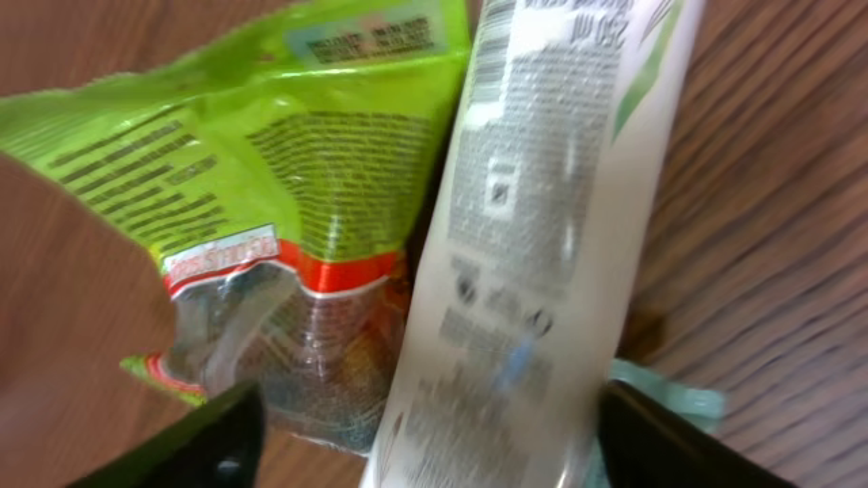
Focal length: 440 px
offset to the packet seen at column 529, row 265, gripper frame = 2.2 centimetres to the right, then 2.5 centimetres up, then 1.7 centimetres forward
